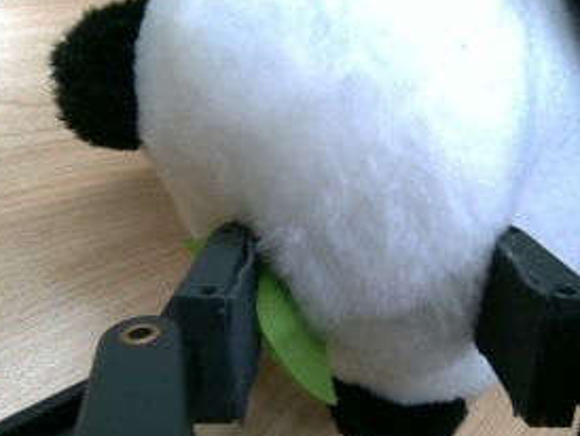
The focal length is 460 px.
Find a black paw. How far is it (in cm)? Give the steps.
Location: (399, 422)
Endpoints: (332, 416), (451, 435)
Apparent size = √((451 - 332)² + (435 - 416)²) = 121 px
Real size ≈ 3.3 cm
Distance = focal length × real size / apparent size = 460 × 3.3 / 121 = 12.5 cm
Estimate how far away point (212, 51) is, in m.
0.096
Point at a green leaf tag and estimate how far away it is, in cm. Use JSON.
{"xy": [293, 339], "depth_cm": 9.2}
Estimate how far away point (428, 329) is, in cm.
9.7
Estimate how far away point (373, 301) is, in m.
0.102
